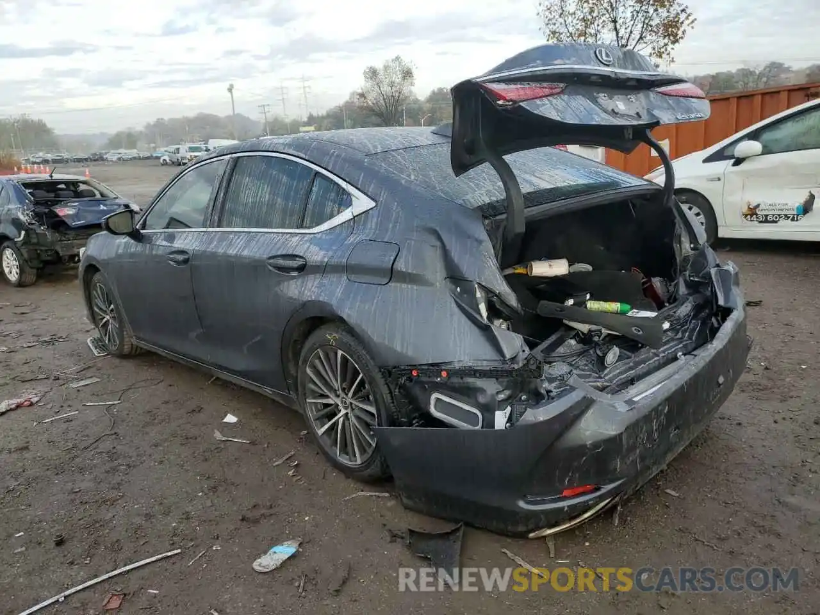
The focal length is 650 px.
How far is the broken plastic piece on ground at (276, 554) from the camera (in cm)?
269.1
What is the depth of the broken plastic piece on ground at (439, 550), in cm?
265.8
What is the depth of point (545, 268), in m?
3.150
